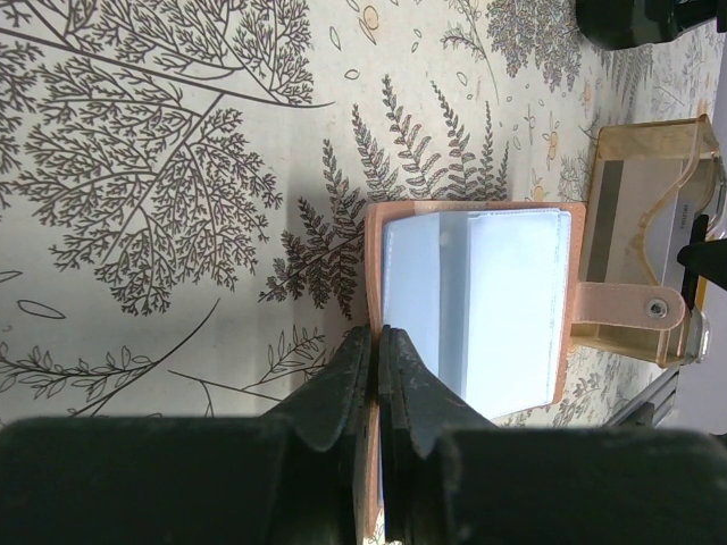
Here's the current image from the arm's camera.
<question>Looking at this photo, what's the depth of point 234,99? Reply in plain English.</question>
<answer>The camera depth at point 234,99 is 13.1 centimetres.</answer>
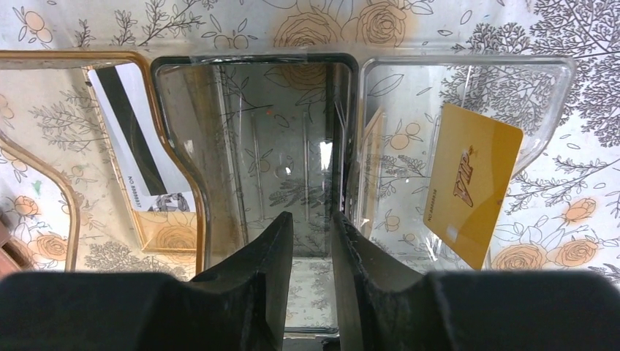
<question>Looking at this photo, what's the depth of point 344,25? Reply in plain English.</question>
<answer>The camera depth at point 344,25 is 17.0 centimetres.</answer>
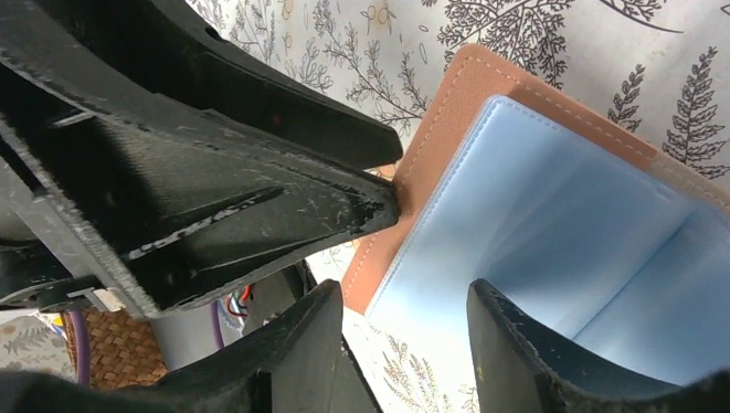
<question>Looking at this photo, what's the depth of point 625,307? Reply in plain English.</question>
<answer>The camera depth at point 625,307 is 12.4 centimetres.</answer>
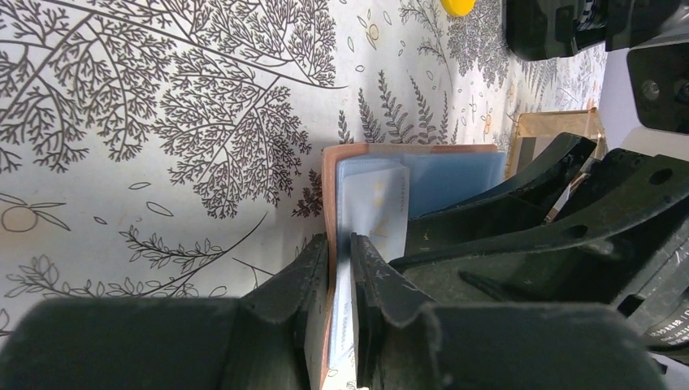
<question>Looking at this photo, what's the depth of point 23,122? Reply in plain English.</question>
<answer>The camera depth at point 23,122 is 8.5 centimetres.</answer>
